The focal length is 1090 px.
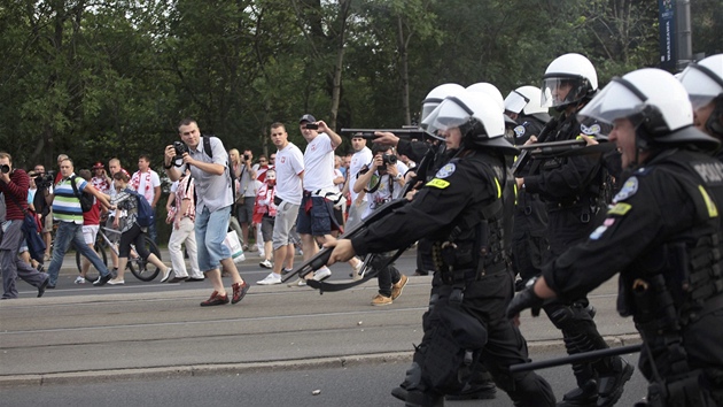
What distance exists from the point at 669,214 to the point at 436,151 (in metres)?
3.53

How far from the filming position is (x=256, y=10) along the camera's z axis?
23.6 metres

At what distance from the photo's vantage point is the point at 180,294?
11.4m

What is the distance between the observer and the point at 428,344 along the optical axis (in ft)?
17.6

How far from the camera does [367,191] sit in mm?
11914

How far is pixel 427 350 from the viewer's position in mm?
5340

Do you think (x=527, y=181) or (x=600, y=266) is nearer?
(x=600, y=266)

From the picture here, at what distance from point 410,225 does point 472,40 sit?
2034 cm

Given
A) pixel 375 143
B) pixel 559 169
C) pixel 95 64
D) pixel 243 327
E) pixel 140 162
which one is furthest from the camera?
pixel 95 64

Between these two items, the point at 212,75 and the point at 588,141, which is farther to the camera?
the point at 212,75

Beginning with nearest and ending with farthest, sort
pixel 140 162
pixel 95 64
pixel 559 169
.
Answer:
pixel 559 169 → pixel 140 162 → pixel 95 64

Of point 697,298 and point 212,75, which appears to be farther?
point 212,75

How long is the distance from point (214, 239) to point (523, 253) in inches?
149

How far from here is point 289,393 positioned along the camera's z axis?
23.7 feet

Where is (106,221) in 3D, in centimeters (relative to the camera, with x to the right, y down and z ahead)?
(-404, 28, 1717)

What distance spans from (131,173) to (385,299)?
1708 cm

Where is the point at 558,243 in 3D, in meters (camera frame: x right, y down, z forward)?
(1.21, 0.24, 6.69)

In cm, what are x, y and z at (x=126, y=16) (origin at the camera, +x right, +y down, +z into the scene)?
(-502, -399, 2325)

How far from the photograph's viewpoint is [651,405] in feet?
13.2

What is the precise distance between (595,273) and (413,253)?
15085 millimetres

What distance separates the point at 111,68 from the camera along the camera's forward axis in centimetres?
2341

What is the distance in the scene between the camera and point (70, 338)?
911 centimetres

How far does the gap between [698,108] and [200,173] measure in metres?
6.55
